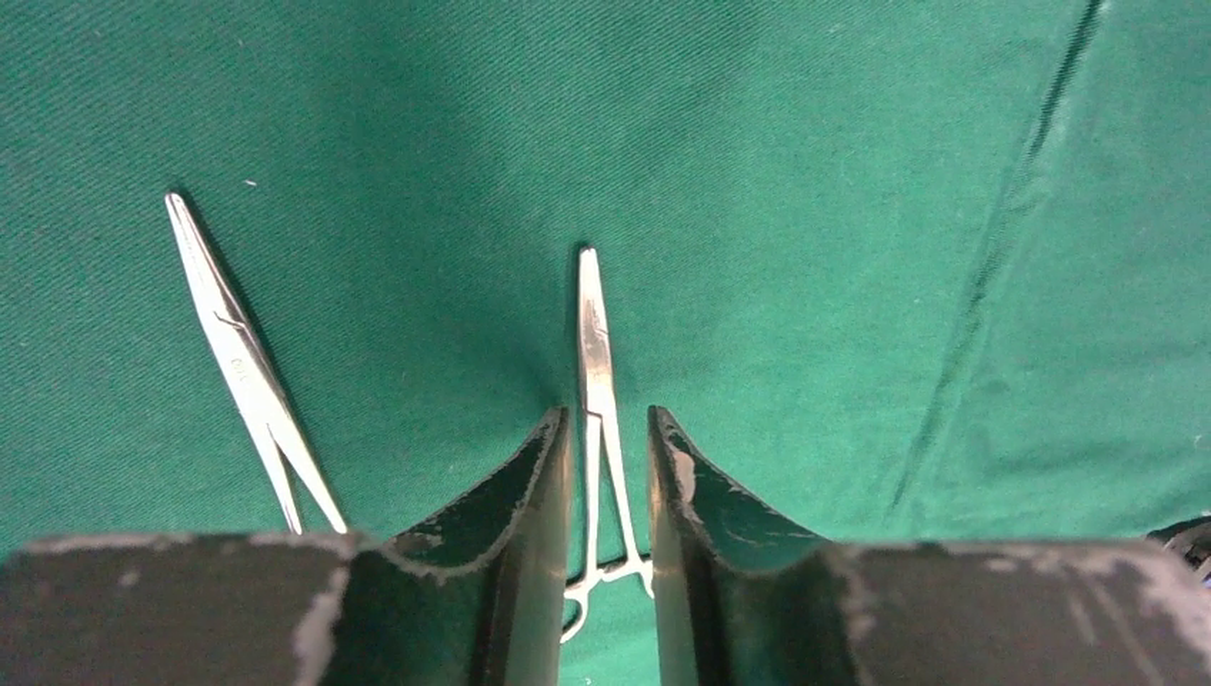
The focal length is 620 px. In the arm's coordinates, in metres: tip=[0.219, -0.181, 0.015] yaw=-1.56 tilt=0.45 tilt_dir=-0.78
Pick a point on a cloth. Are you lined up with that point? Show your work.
Cloth: at (880, 186)
Spot straight below the gripper: (600, 408)
Error right in the image ≈ 0.070 m
Error up in the image ≈ 0.048 m
Image right, in the arm's axes = (cos(yaw), sin(yaw)) = (cos(-1.56), sin(-1.56)) = (0.011, -1.000)
Image up, in the arm's axes = (-sin(yaw), cos(yaw)) = (1.000, 0.011)
Move = error right × image right + error up × image up = 0.070 × (0.011, -1.000) + 0.048 × (1.000, 0.011) = (0.049, -0.069) m
Goal = tip + move = (0.219, -0.181) + (0.049, -0.069) = (0.268, -0.250) m
Length of the move = √(0.049² + (-0.069)²) = 0.085 m
Lined up (within 0.02 m)? 0.085 ≥ 0.02, so no
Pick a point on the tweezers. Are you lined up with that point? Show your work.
Tweezers: at (259, 393)
Spot straight below the gripper: (600, 408)
Error right in the image ≈ -0.070 m
Error up in the image ≈ 0.025 m
Image right, in the arm's axes = (cos(yaw), sin(yaw)) = (cos(-1.56), sin(-1.56)) = (0.011, -1.000)
Image up, in the arm's axes = (-sin(yaw), cos(yaw)) = (1.000, 0.011)
Move = error right × image right + error up × image up = -0.070 × (0.011, -1.000) + 0.025 × (1.000, 0.011) = (0.024, 0.070) m
Goal = tip + move = (0.219, -0.181) + (0.024, 0.070) = (0.243, -0.111) m
Length of the move = √(0.024² + 0.070²) = 0.074 m
Lined up (within 0.02 m)? 0.074 ≥ 0.02, so no
